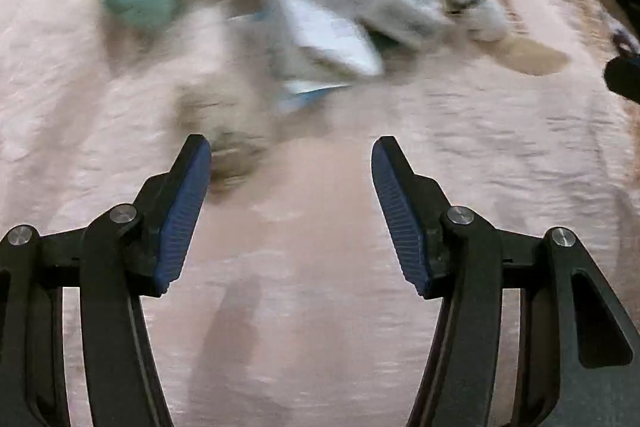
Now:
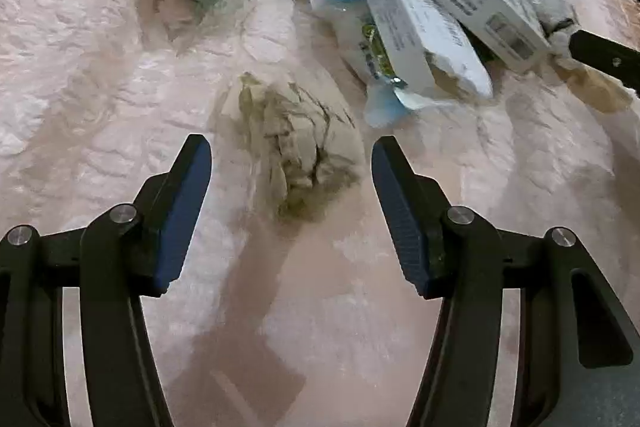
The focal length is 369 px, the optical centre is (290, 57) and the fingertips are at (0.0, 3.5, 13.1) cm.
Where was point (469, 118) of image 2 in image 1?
[378, 97]
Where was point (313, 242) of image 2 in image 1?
[231, 206]
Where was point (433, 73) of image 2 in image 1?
[316, 63]
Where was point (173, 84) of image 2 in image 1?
[133, 100]
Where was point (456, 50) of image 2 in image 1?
[342, 41]
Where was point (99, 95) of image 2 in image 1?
[79, 114]
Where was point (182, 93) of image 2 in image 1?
[139, 105]
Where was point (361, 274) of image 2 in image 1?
[278, 231]
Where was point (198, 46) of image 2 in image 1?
[151, 68]
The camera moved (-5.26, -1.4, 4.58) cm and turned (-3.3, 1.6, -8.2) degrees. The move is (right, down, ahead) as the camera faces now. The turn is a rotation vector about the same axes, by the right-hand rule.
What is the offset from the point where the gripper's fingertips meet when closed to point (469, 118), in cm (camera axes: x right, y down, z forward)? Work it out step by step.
Same point in image 1: (378, 97)
Lens distortion: too large to triangulate
Depth by eye ≈ 18.6 cm
Right of the camera ≈ 10.0 cm
Down from the camera ≈ 3.4 cm
From the fingertips = (right, down, depth) - fingertips = (10.0, 3.4, 18.6) - (0.0, 3.5, 13.1) = (10.0, -0.1, 5.5) cm
Between the fingers? no
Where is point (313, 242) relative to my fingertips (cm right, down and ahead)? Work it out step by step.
Same point in image 1: (231, 206)
Lens distortion: too large to triangulate
Depth by eye ≈ 13.9 cm
Right of the camera ≈ 0.9 cm
Down from the camera ≈ 7.7 cm
From the fingertips = (right, down, depth) - fingertips = (0.9, 7.7, 13.9) - (0.0, 3.5, 13.1) = (0.9, 4.2, 0.8) cm
Between the fingers? no
